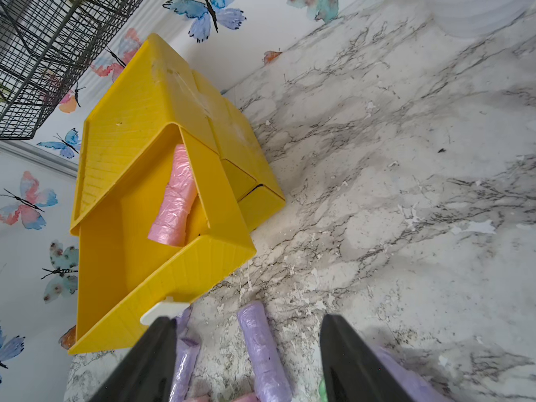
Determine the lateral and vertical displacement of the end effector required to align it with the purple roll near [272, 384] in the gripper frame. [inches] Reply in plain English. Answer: I'd say 1.3 inches right and 9.3 inches down.
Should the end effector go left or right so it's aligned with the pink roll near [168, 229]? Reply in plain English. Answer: Left, no doubt.
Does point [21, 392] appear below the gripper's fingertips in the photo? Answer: Yes.
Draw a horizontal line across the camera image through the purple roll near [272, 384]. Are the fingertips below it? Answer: No.
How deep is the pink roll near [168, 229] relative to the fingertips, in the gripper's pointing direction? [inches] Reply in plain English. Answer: Roughly 6.3 inches.
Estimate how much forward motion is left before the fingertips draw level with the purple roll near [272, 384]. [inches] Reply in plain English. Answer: About 4.4 inches along the axis.
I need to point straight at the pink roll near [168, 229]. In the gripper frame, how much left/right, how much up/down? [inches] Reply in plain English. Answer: Go 3.0 inches left and 2.9 inches down.
